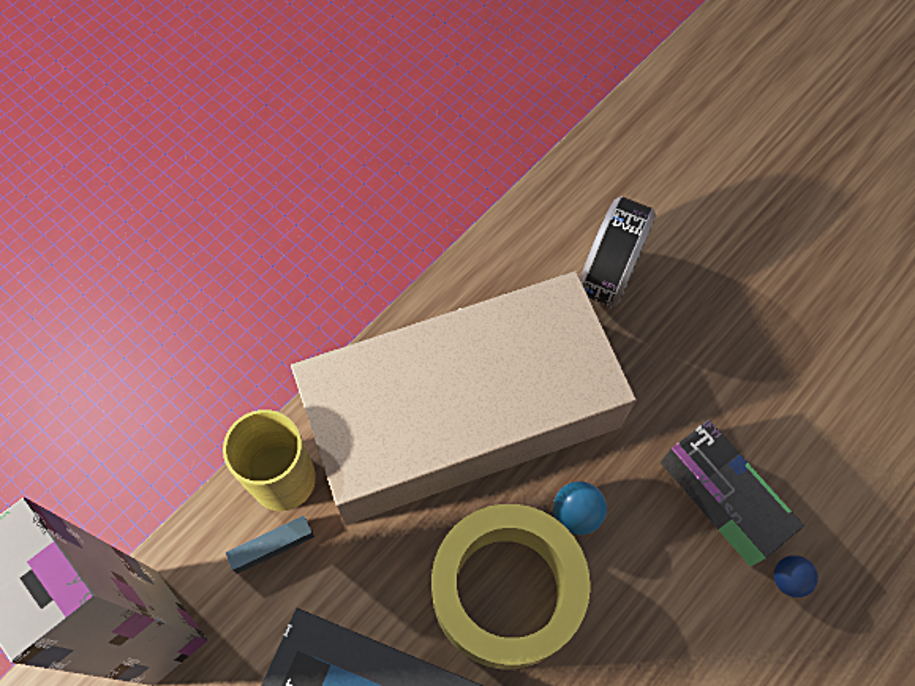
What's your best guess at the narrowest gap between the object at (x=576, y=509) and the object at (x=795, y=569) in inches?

5.1

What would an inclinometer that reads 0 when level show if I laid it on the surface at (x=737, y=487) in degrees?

0

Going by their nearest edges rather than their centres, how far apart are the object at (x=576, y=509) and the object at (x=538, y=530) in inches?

0.2

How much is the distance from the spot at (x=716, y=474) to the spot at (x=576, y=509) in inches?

4.3

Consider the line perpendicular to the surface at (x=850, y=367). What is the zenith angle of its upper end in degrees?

0

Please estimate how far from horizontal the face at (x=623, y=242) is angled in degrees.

19

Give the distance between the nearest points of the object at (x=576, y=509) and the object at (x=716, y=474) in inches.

2.3

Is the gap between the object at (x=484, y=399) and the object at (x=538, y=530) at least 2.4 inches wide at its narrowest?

No

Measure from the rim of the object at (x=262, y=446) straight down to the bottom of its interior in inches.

3.0

